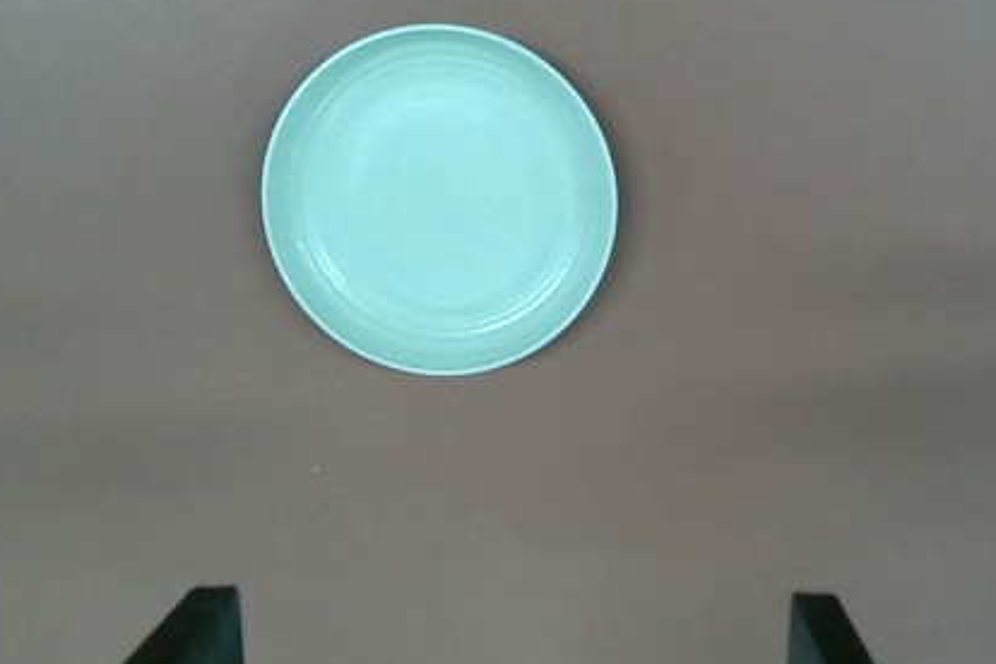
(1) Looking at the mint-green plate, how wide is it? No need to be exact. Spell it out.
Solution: Twenty centimetres.
